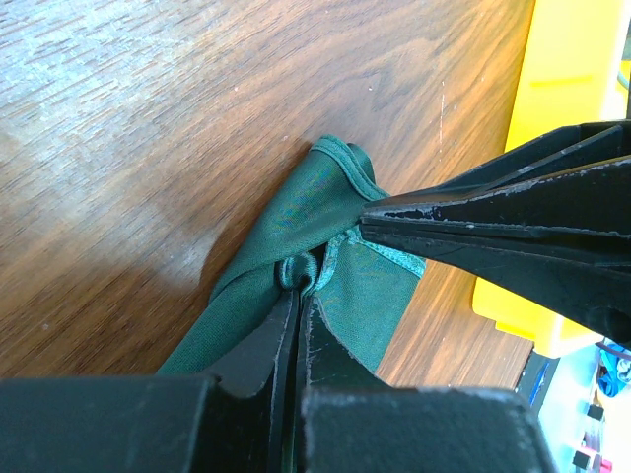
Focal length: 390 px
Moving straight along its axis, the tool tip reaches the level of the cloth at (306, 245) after 0.4 inches.
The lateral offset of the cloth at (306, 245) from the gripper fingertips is 0.1 inches right.
